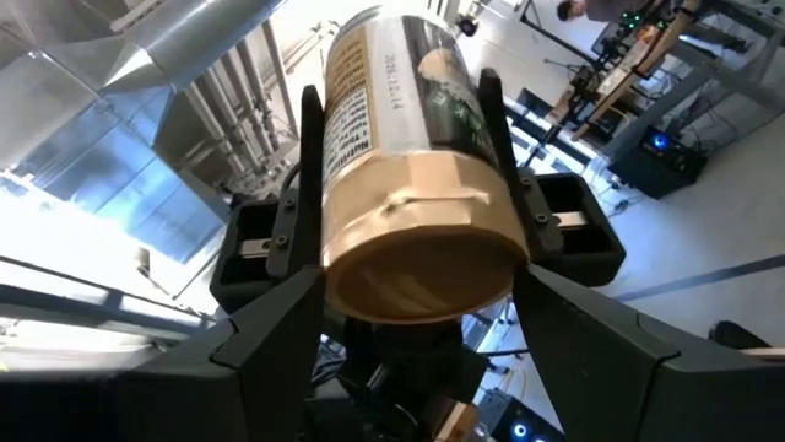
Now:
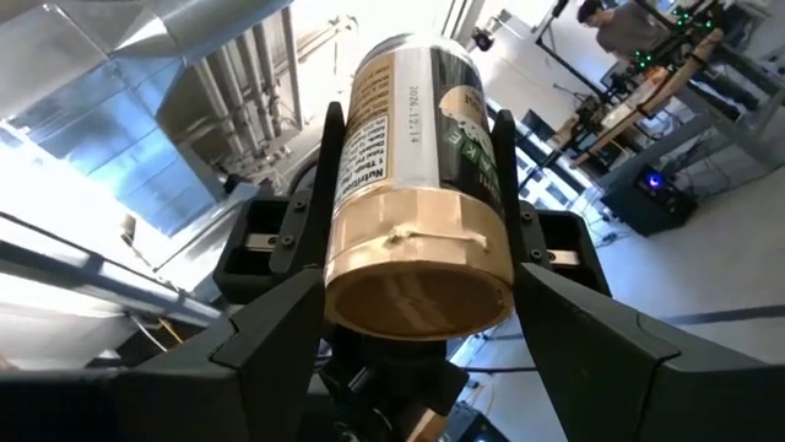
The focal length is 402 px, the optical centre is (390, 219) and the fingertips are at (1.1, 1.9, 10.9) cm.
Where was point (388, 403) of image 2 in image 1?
[409, 398]
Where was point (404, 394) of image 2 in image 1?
[423, 388]
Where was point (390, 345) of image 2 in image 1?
[402, 337]
